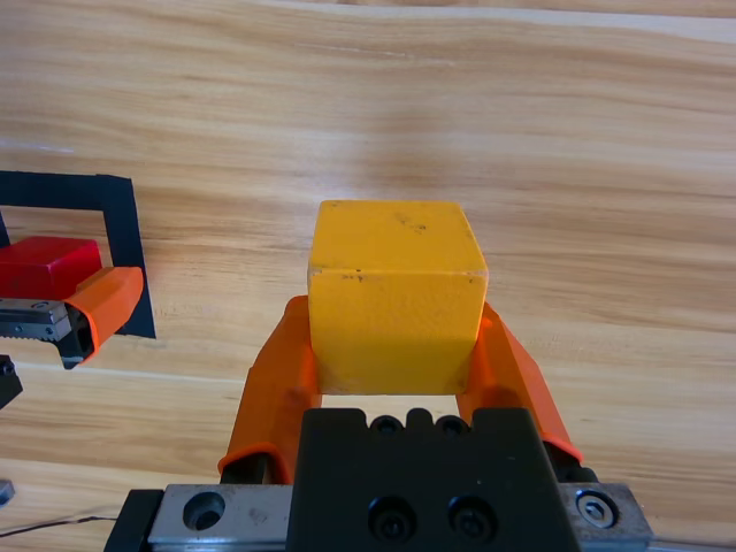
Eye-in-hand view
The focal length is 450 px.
| the spot at (247, 438) distance from lens | 9 cm |
| the spot at (639, 191) distance from lens | 23 cm |
| the spot at (176, 428) distance from lens | 32 cm |
| the spot at (720, 175) distance from lens | 23 cm |
